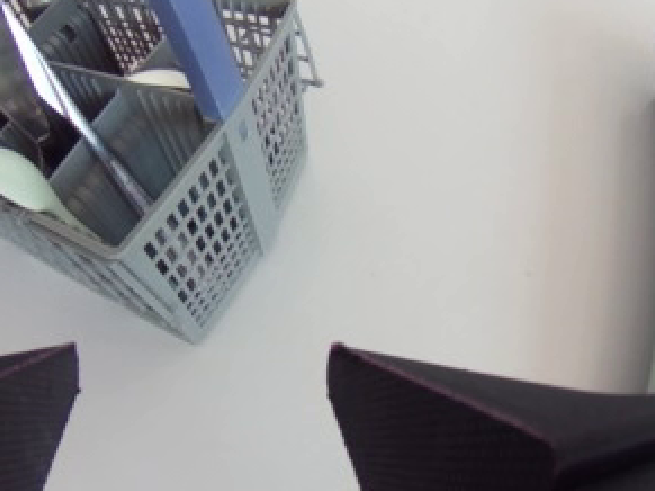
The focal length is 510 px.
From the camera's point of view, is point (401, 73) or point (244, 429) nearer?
point (244, 429)

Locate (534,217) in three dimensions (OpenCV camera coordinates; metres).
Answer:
(0.129, -0.016, 0.298)

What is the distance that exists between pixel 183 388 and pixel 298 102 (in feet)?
0.536

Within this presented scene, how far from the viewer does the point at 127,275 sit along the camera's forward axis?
7.06 inches

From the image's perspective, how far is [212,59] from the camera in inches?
6.50

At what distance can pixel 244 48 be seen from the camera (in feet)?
0.841

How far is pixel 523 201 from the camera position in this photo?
0.303 meters

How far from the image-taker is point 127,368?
0.262 m

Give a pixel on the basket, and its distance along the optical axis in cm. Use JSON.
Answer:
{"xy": [187, 217], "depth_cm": 19.4}

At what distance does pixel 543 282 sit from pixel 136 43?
285 millimetres

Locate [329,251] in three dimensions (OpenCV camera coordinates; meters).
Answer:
(0.001, 0.003, 0.293)

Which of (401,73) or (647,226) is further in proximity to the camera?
(401,73)

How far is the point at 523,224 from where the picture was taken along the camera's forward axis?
0.296 m

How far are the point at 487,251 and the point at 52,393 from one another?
25.2cm

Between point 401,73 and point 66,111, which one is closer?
point 66,111

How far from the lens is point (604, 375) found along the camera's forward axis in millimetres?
251

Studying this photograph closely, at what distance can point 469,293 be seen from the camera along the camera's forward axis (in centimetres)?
27.7

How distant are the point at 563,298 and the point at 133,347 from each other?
0.246 metres
